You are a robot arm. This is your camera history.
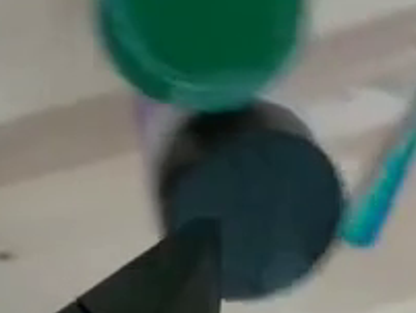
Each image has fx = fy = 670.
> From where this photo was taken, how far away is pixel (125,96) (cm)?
The depth is 25.2 cm.
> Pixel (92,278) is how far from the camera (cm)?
About 28.1 cm from the camera.
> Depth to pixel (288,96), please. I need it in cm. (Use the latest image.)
That's 26.0 cm.
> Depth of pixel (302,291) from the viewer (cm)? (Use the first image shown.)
Maybe 29.9 cm.
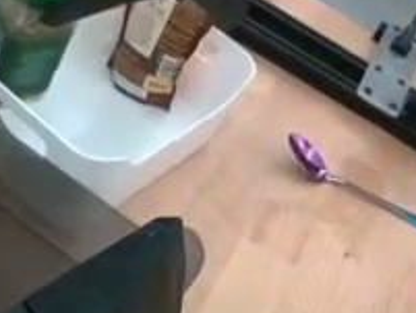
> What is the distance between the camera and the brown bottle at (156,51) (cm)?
Looks like 54.2 cm.
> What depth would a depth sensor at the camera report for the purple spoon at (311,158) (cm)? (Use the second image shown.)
Close to 58.4 cm.
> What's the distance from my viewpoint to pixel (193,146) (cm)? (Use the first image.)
That's 15.1 cm.
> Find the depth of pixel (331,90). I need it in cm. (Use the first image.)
26.1 cm or so.
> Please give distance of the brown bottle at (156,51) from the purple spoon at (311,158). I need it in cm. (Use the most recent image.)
About 16.3 cm apart.
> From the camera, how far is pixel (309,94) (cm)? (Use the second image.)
Looks like 68.2 cm.
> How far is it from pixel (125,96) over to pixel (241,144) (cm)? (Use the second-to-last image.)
Looks like 11.4 cm.
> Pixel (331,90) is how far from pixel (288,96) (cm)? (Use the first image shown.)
I get 1.8 cm.
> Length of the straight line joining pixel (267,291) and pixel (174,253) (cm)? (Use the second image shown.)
Close to 40.1 cm.
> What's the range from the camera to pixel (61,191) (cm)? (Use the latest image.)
I'd say 44.1 cm.
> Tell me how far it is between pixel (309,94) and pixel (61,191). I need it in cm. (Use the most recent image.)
About 32.3 cm apart.
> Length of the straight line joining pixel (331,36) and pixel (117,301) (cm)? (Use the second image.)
Around 73.4 cm, point to point.
